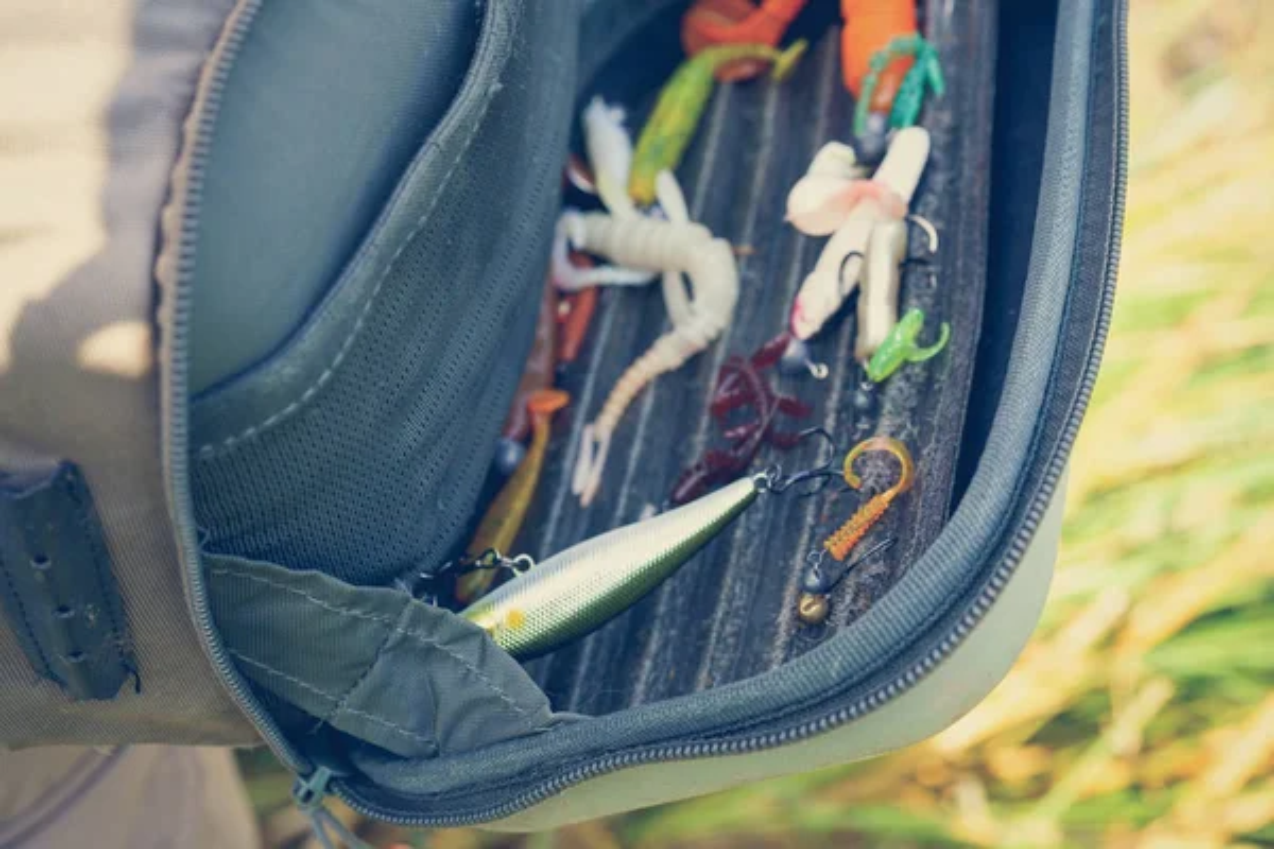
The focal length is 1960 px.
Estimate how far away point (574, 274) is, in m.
0.561
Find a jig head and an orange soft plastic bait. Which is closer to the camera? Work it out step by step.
Jig head: at (850, 531), depth ≈ 46.6 cm
Orange soft plastic bait: at (512, 495), depth ≈ 52.2 cm
Depths: 46.6 < 52.2
Closer to the camera: jig head
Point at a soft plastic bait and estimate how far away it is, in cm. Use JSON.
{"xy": [682, 308], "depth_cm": 54.4}
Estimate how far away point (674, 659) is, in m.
0.488
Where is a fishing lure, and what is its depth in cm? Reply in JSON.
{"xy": [614, 569], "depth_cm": 48.0}
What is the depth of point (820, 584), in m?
0.463
